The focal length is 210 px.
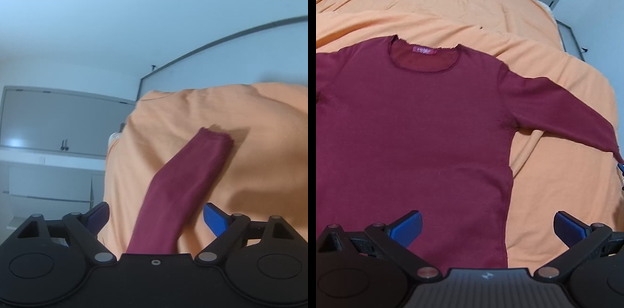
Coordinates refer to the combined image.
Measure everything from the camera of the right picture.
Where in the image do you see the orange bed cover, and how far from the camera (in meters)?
(556, 193), 0.374 meters

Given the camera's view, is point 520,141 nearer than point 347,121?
No

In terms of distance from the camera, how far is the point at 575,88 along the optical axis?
498 mm

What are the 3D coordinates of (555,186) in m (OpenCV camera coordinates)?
(0.167, 0.063, 0.379)

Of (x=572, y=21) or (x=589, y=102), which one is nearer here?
(x=589, y=102)

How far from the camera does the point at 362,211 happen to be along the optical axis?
0.272 m

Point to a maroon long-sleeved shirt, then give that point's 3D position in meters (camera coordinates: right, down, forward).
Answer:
[403, 143], at (-0.114, -0.019, 0.340)

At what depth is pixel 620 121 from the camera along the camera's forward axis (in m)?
1.308

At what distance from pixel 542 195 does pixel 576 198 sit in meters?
0.080

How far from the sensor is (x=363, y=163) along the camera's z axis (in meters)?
0.306

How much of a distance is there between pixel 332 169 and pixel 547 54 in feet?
1.970

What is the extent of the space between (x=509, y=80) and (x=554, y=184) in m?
0.254

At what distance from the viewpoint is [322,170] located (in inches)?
10.93

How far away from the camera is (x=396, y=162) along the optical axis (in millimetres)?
322

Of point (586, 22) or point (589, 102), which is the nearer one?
point (589, 102)

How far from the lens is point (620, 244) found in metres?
0.071

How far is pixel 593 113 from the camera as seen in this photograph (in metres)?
0.475

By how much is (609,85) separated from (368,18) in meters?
0.819

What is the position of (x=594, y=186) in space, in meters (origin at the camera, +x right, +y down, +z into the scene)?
(0.272, 0.069, 0.392)
